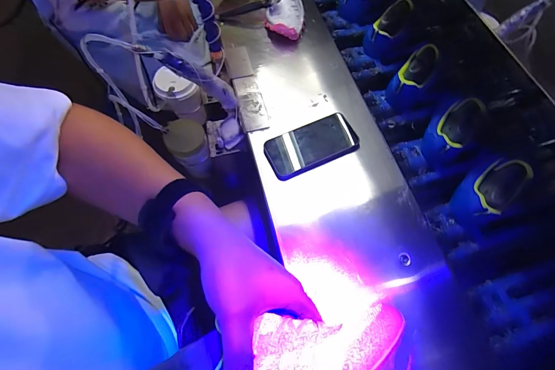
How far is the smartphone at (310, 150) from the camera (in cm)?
55.1
